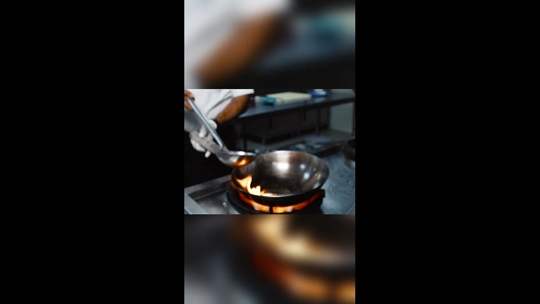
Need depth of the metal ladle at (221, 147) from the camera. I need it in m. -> about 1.79 m
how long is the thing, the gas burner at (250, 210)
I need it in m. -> about 0.35 m
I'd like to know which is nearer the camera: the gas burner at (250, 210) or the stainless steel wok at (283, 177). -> the gas burner
